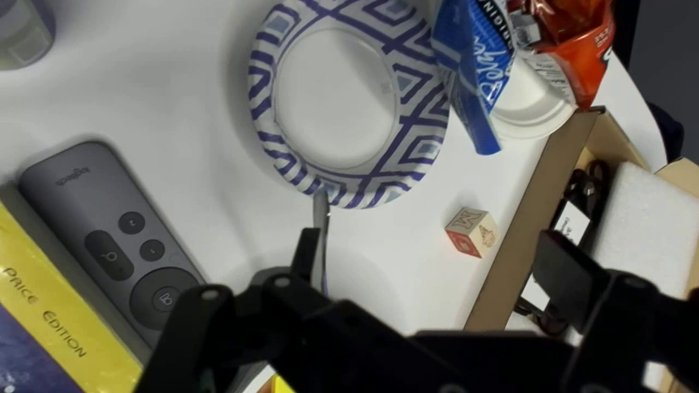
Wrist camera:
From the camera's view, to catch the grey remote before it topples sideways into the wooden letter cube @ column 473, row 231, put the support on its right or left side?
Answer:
right
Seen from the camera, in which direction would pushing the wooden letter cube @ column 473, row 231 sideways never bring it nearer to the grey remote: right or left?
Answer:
right
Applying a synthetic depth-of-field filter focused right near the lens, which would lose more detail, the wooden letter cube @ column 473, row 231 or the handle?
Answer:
the wooden letter cube
